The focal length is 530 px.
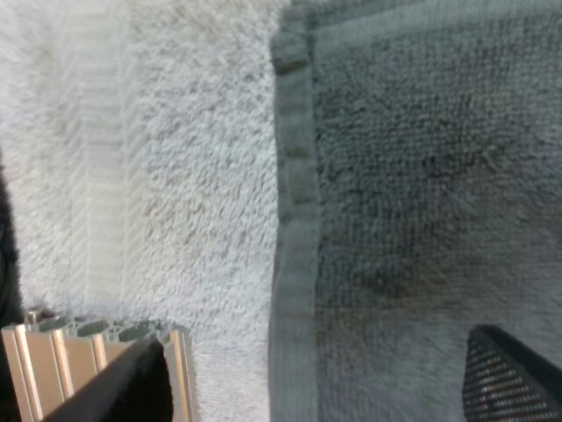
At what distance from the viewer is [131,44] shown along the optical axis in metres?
0.176

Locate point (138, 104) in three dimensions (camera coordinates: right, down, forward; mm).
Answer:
(-52, -39, 182)

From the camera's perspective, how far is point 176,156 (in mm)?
180

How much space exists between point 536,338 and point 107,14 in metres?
0.164

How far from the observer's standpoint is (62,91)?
7.46 inches

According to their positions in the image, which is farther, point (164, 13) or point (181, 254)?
point (181, 254)

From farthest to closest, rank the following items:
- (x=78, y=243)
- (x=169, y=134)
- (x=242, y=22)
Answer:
(x=78, y=243) > (x=169, y=134) > (x=242, y=22)

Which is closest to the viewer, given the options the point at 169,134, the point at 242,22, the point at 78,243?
the point at 242,22

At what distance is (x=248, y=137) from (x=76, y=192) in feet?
0.262

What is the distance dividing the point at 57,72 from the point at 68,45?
11 millimetres

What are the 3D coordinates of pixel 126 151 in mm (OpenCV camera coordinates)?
(-59, -24, 190)

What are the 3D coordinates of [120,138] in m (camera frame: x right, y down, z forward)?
(-0.061, -0.029, 0.190)

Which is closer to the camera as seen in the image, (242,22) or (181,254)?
(242,22)

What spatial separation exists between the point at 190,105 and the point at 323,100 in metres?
0.047

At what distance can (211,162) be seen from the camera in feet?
0.576

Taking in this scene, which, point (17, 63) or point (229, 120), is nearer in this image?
point (229, 120)

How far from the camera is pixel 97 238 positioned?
204 millimetres

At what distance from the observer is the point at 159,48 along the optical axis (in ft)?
0.566

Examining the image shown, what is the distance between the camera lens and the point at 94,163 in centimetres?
19.8

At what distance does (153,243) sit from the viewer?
0.634 ft

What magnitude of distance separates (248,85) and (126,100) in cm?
4.7

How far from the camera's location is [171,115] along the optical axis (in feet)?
0.578
